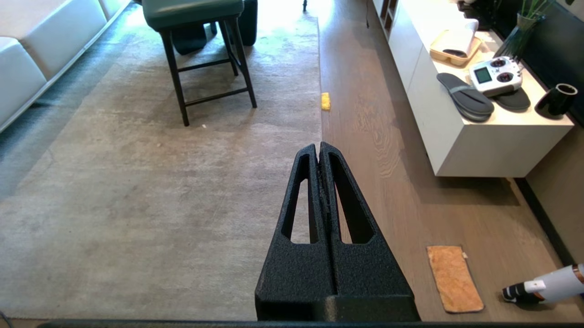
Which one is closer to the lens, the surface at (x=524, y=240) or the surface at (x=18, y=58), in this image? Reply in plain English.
The surface at (x=524, y=240) is nearer the lens.
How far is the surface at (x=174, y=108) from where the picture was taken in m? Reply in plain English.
Roughly 1.74 m.
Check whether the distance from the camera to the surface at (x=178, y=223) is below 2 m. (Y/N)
Y.
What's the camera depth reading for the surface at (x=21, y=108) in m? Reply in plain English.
I'd say 1.55 m.
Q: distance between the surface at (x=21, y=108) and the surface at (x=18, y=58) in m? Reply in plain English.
That's roughly 0.26 m.
